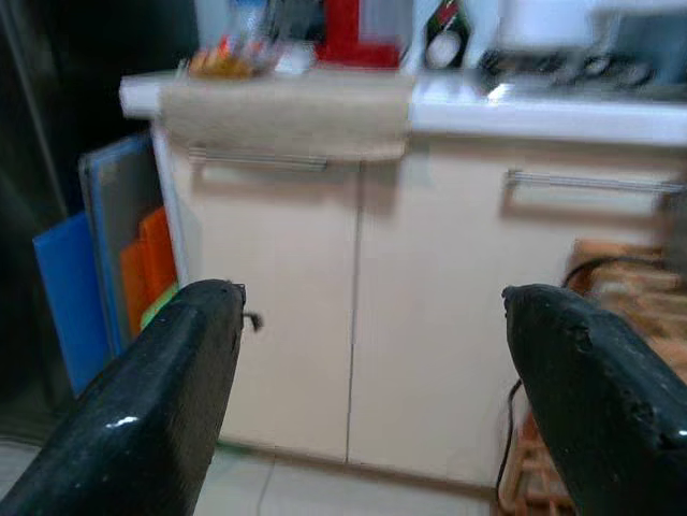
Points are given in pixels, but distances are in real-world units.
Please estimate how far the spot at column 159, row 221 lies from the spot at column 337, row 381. 16.0 inches
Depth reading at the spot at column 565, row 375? 3.0 inches
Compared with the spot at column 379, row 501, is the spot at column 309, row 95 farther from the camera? no
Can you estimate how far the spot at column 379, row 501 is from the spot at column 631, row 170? 28.7 inches
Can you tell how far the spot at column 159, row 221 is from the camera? 28.5 inches
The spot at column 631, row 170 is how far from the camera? 20.1 inches
